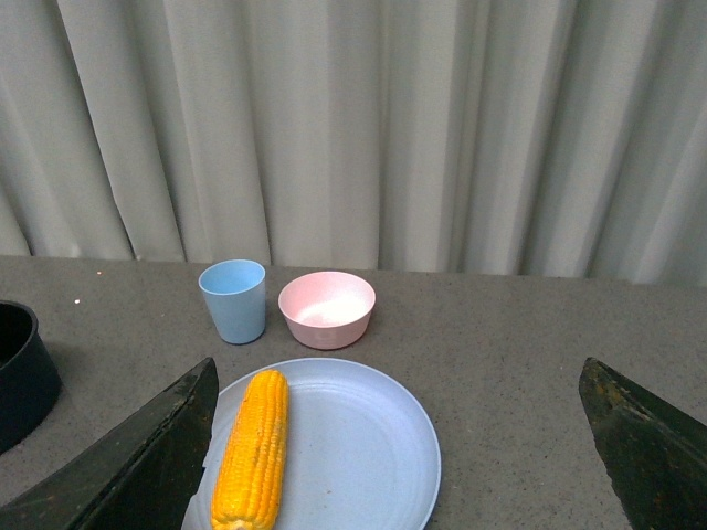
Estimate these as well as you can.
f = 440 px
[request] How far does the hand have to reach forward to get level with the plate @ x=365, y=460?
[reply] Approx. 17.7 cm.
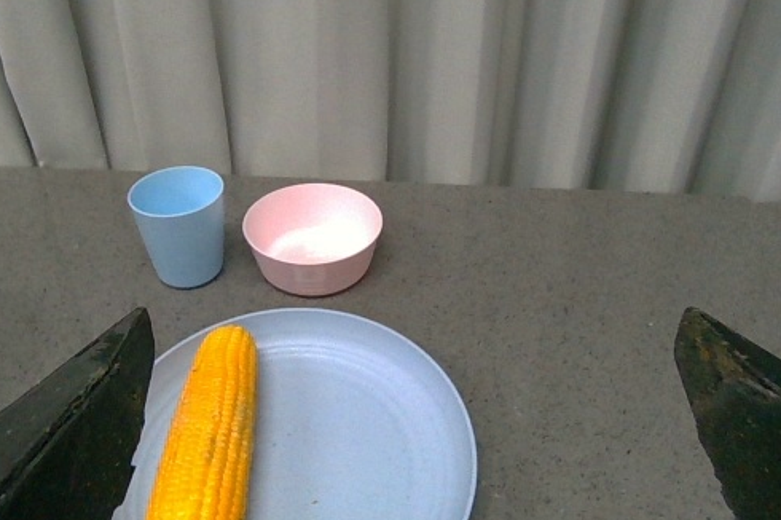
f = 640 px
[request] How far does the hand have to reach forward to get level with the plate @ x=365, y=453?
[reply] Approx. 17.9 cm.
